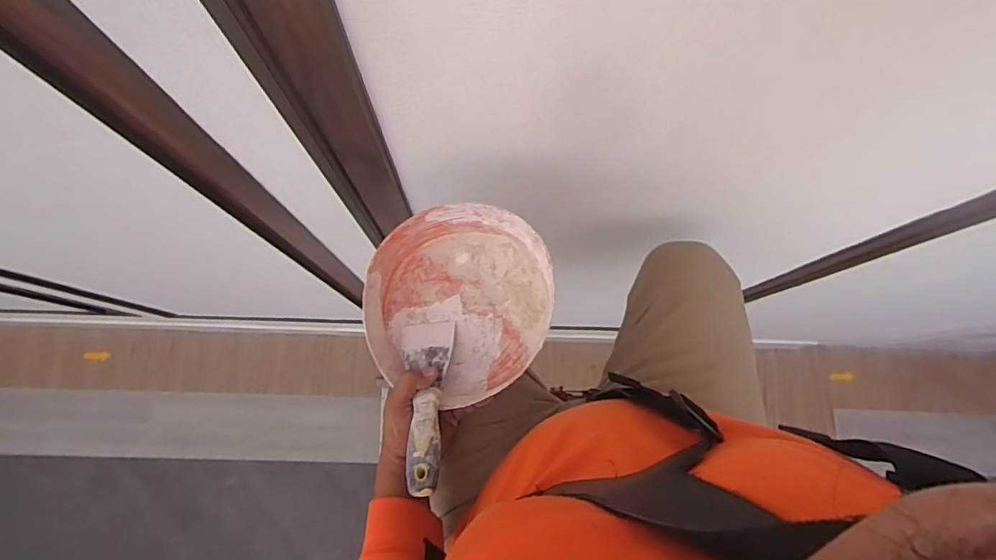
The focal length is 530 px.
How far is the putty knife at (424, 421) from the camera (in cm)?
54.4
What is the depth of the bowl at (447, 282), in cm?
58.4
